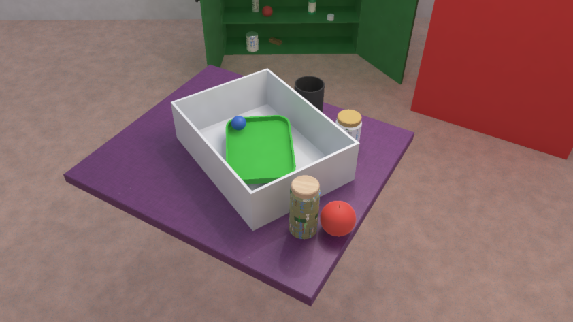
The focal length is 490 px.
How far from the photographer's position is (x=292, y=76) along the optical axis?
9.588ft

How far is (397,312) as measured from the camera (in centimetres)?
176.4

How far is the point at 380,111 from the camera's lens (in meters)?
2.667

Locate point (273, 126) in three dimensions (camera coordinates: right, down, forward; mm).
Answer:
(-36, -93, 1335)

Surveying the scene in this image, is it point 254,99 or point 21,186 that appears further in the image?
point 21,186

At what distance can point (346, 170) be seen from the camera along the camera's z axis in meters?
1.190

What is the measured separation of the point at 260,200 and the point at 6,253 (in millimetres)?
1401

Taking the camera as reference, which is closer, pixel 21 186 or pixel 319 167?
pixel 319 167

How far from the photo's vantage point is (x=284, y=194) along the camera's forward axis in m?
1.097

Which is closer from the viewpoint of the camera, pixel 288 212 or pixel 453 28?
pixel 288 212

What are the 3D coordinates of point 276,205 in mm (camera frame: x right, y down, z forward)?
(-22, 100, 1105)

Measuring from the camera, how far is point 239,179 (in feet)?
3.479

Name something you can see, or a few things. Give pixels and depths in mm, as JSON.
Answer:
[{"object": "tray", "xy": [260, 149], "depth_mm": 1276}, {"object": "jar", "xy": [304, 207], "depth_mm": 1016}, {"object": "ball", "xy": [238, 122], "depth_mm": 1296}]

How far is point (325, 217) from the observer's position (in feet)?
3.494

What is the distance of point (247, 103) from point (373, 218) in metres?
0.926

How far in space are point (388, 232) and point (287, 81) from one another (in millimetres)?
1214

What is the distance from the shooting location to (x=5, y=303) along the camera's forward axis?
5.805ft

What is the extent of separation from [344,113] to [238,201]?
36.9cm
